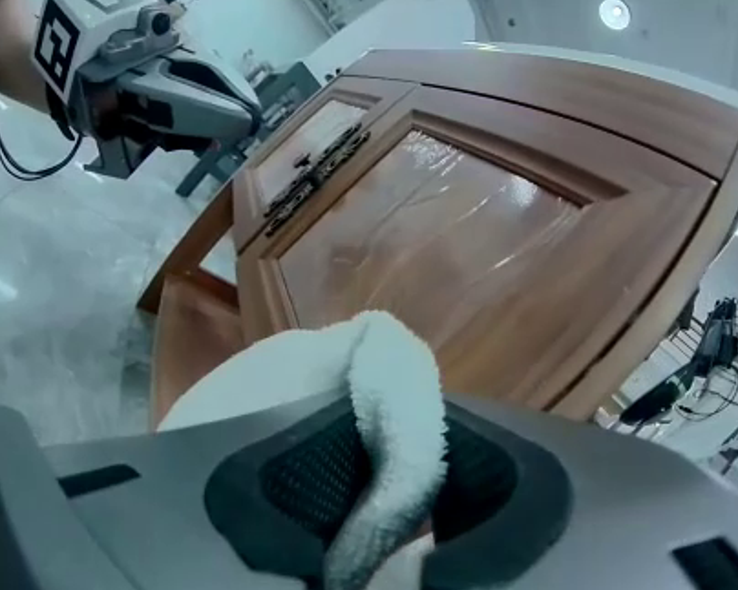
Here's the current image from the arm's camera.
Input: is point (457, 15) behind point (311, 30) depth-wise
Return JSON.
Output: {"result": false}
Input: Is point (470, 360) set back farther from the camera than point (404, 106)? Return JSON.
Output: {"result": false}
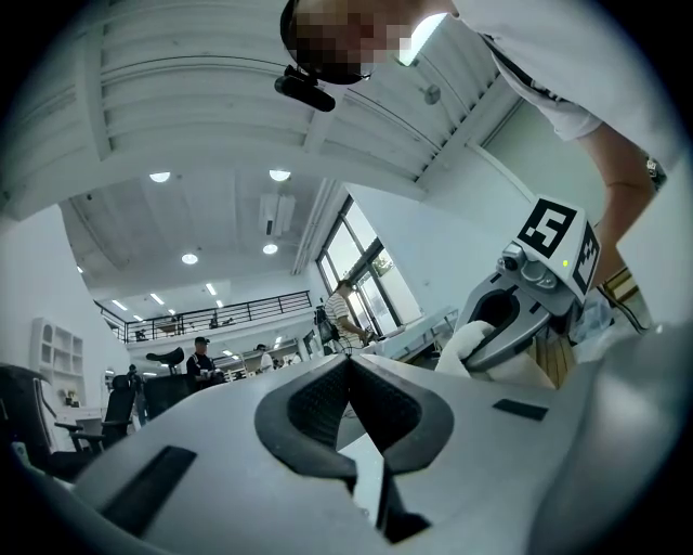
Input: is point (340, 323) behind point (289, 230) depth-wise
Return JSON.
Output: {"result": false}
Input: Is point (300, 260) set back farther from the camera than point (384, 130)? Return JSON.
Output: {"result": true}
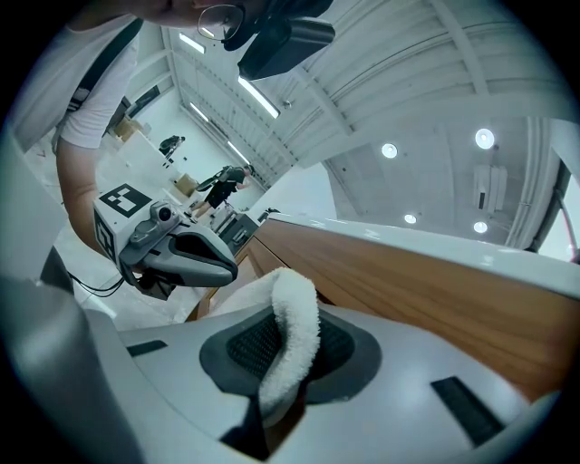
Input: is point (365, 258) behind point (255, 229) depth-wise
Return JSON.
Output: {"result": false}
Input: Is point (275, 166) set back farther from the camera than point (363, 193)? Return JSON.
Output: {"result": false}
